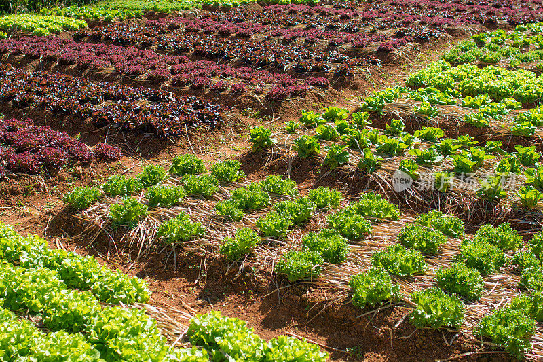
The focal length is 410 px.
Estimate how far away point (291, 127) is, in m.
7.906
